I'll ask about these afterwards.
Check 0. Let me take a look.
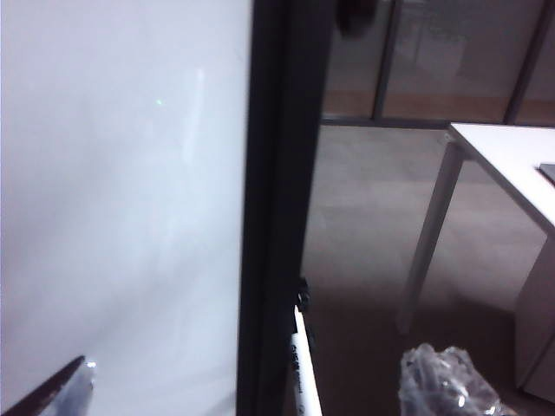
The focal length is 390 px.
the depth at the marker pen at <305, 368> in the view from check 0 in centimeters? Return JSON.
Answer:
{"estimate_cm": 28.3}
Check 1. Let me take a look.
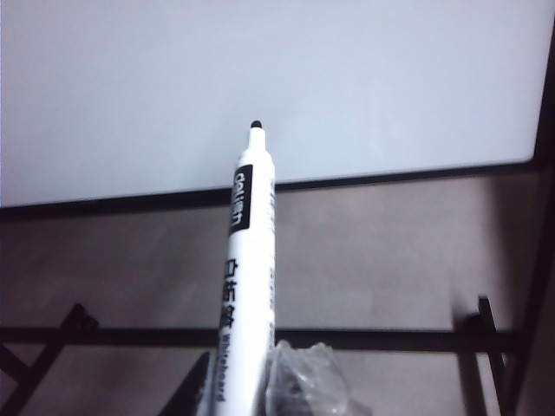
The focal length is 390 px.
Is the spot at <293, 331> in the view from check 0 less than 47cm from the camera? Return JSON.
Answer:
{"estimate": true}
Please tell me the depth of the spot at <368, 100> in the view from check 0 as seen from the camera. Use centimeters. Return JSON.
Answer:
{"estimate_cm": 275.9}
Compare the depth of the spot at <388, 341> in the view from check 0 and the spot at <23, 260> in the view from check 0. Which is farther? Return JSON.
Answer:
{"estimate": "spot at <388, 341> in the view from check 0"}
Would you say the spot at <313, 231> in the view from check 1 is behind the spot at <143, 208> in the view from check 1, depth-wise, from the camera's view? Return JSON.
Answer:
{"estimate": true}
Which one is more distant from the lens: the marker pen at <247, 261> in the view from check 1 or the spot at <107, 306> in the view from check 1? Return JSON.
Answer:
{"estimate": "spot at <107, 306> in the view from check 1"}
